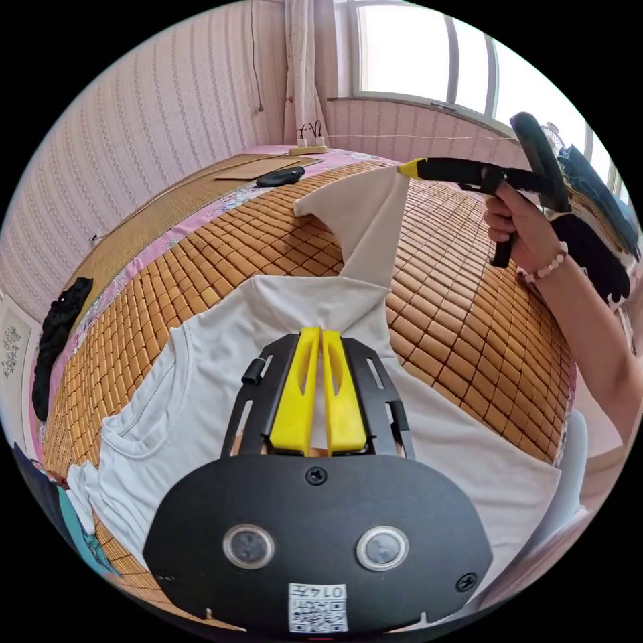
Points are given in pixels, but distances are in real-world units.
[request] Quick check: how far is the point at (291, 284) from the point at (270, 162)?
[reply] about 947 millimetres
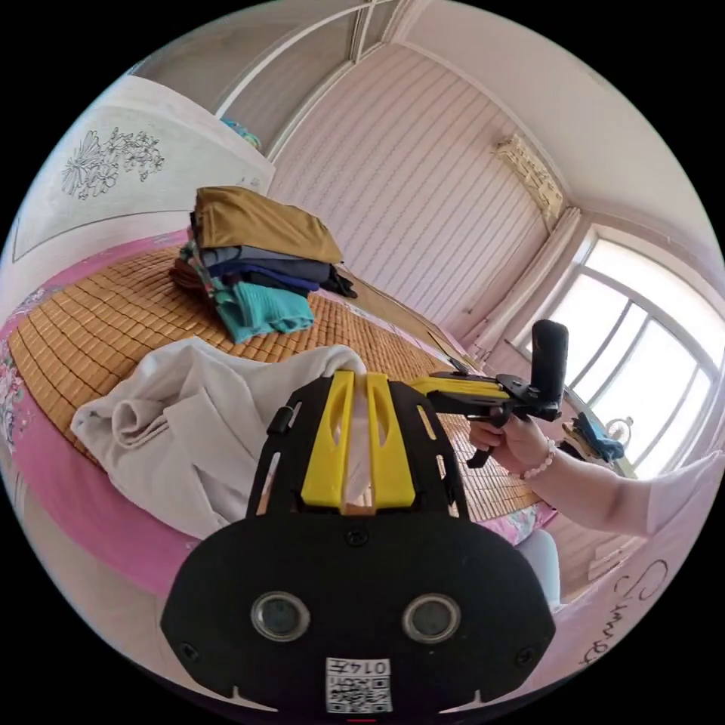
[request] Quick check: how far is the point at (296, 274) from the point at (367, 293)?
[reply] about 1208 millimetres
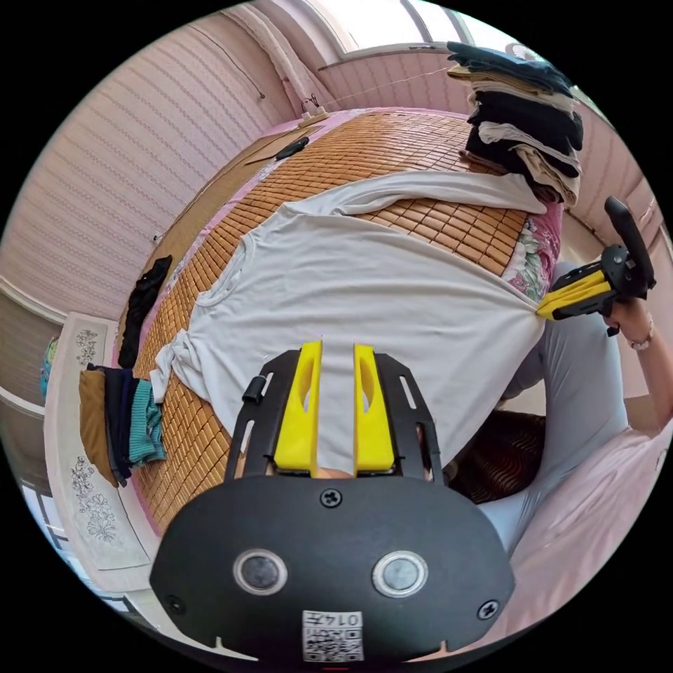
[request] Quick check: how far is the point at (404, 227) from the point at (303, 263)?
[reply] about 223 millimetres
